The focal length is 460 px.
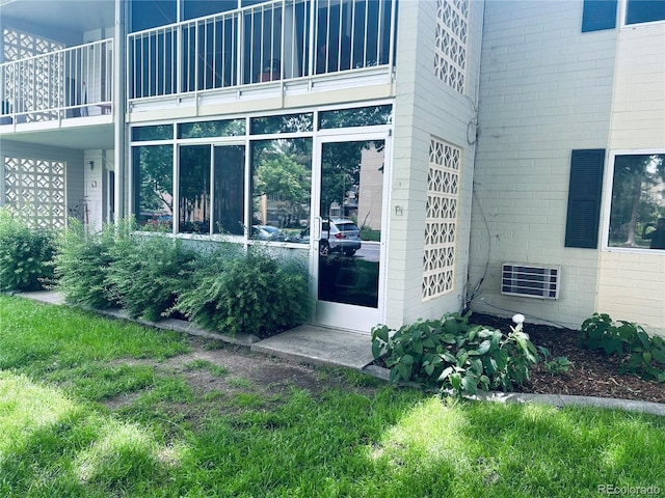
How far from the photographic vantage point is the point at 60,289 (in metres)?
6.20

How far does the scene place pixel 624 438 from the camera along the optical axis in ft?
9.36

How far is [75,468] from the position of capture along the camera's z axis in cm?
247

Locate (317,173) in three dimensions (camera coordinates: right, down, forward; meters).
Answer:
(-0.17, -0.84, 5.14)

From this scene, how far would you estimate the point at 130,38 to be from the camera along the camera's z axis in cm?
687

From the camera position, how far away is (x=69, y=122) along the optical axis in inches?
304

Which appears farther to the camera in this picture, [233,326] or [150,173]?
[150,173]

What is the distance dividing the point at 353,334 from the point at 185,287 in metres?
1.96

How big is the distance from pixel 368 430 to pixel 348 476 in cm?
52

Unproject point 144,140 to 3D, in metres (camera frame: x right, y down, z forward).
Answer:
(-2.77, -1.60, 6.78)

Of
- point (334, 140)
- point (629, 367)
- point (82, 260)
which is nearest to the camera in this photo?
point (629, 367)

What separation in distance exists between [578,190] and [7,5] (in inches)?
400

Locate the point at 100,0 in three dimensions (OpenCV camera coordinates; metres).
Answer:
(-4.11, -4.41, 8.14)

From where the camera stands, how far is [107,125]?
714 centimetres

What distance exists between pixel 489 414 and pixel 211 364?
95.4 inches

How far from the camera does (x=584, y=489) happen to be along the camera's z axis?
93.6 inches

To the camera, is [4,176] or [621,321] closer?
[621,321]

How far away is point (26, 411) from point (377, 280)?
3202 millimetres

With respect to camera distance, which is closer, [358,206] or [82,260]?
[358,206]

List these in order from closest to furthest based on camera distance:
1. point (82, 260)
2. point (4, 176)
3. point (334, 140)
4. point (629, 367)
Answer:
point (629, 367) < point (334, 140) < point (82, 260) < point (4, 176)

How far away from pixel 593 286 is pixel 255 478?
4.77 m

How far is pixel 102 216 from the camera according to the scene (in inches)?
407

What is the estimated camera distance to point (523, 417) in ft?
10.1
